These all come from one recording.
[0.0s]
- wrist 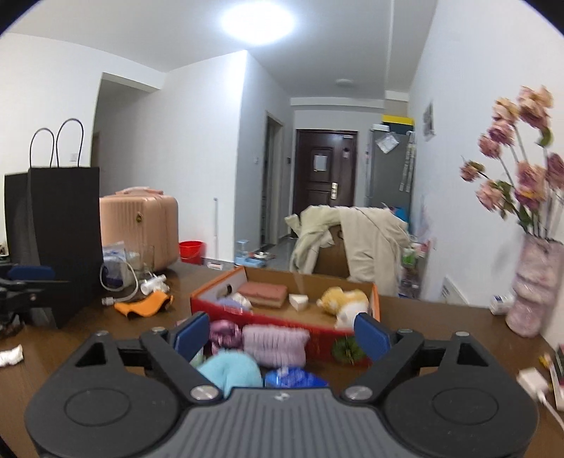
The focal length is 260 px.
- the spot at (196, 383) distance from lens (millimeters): 60
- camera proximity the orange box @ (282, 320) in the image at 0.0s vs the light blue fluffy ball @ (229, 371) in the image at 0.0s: light blue fluffy ball
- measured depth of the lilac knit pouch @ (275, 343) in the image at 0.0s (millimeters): 360
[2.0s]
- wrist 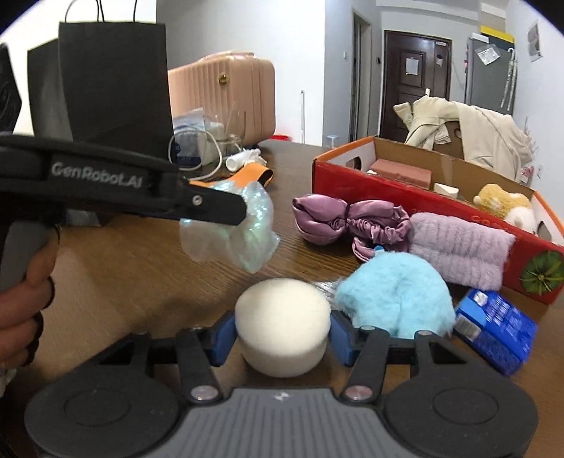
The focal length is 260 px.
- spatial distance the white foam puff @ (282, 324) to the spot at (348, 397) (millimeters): 68
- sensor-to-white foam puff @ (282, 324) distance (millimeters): 120
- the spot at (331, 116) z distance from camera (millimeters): 2637
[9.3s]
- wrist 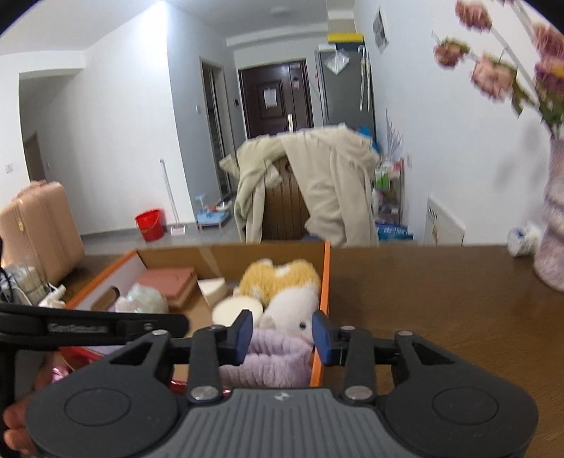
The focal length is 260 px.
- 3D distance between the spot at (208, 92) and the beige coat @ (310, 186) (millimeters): 3095
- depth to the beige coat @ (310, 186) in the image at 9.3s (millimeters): 910
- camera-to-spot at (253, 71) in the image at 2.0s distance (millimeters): 470
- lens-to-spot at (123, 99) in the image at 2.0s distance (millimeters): 307
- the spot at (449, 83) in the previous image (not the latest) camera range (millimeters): 2921
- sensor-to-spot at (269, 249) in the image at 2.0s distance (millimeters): 173
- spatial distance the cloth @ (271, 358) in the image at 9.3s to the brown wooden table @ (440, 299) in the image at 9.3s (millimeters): 250
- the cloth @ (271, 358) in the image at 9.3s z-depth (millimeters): 192
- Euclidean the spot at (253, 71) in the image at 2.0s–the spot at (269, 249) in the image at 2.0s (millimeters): 498
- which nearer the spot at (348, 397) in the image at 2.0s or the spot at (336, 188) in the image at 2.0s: spot at (348, 397) in the image at 2.0s
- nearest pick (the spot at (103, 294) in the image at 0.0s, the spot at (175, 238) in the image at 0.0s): spot at (103, 294) in the image at 0.0s
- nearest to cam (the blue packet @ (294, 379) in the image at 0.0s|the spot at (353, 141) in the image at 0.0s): blue packet @ (294, 379) in the image at 0.0s
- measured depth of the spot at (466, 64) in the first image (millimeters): 856
